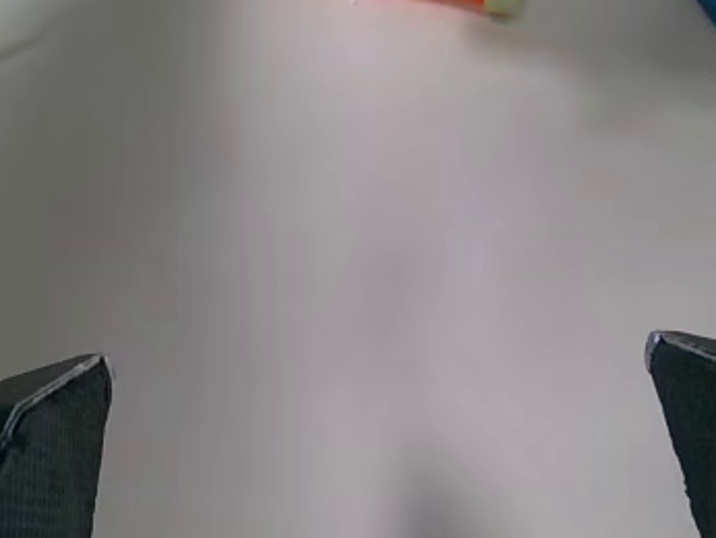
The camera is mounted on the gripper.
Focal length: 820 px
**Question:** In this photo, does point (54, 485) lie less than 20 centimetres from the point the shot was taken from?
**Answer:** yes

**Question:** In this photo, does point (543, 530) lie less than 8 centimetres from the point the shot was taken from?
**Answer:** no

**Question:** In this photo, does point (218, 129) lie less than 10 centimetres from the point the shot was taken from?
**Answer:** no

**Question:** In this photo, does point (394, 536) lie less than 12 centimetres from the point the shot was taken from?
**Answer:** no

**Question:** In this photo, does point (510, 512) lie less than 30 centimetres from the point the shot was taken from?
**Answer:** yes

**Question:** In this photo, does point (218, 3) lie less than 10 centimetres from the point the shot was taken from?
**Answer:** no

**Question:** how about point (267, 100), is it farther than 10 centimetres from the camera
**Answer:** yes

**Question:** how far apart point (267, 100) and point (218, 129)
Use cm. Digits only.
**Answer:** 2.2

